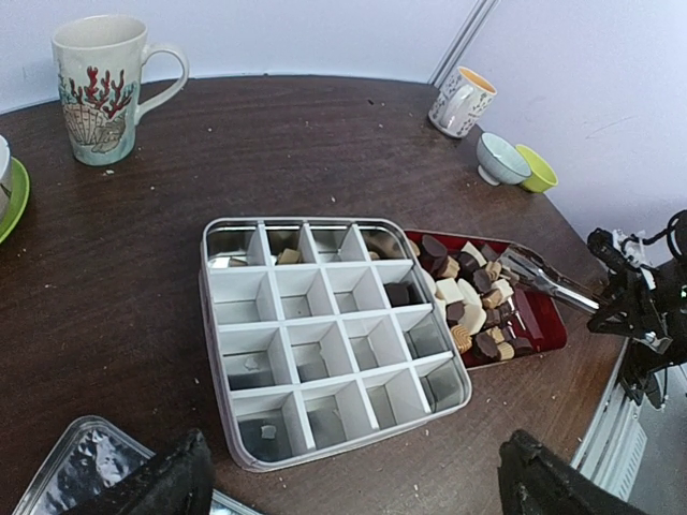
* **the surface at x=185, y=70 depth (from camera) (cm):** 28.8
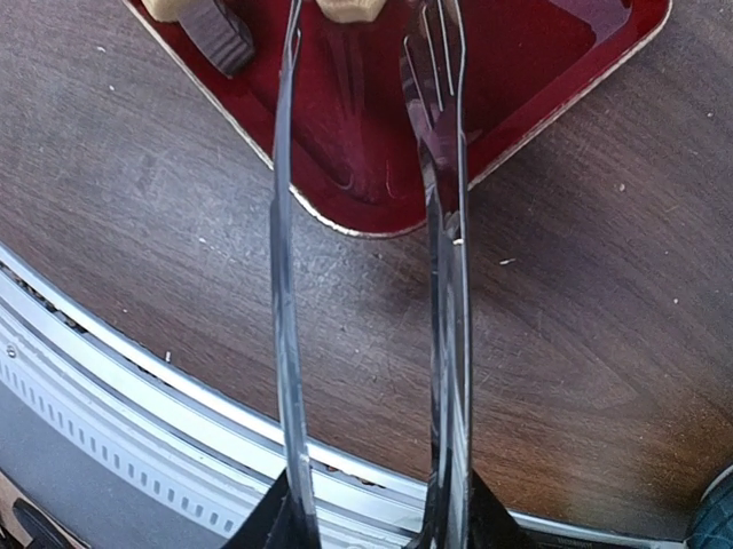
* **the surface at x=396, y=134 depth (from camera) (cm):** 13.5
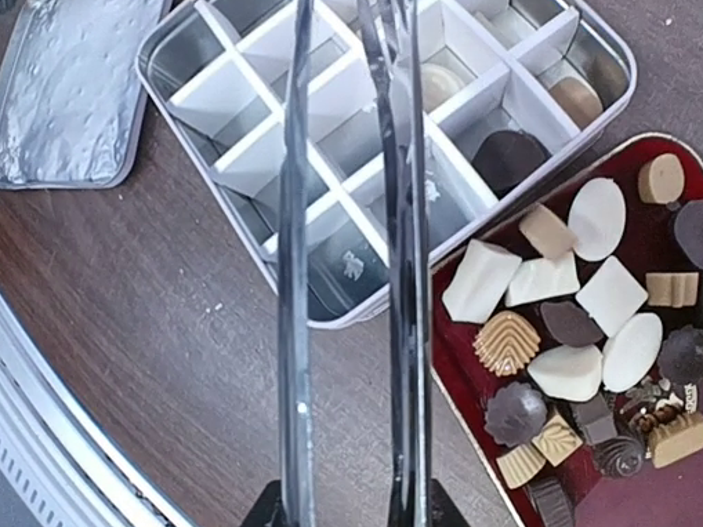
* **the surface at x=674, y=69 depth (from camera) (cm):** 20.2
